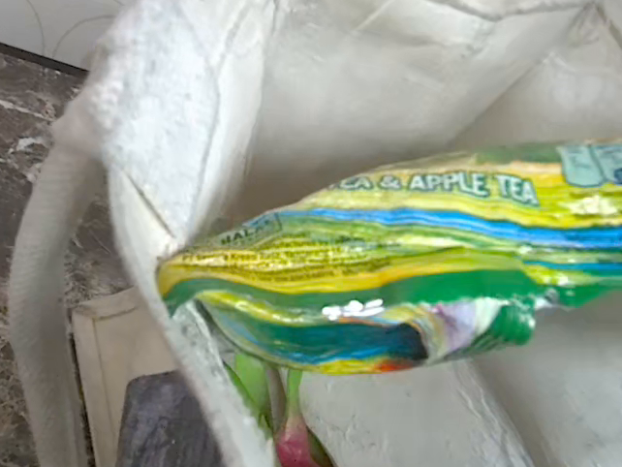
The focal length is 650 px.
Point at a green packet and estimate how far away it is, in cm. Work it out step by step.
Location: (411, 268)
Edge pixels: (441, 156), (480, 352)
Size in the image = √((480 - 441)² + (352 - 156)²) = 200 px
Real size ≈ 4.0 cm
Distance from the camera = focal length · real size / size in the image = 650 · 4.0 / 200 = 13.0 cm
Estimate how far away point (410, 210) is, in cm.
13.4
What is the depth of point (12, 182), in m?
0.420
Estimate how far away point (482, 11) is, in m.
0.182
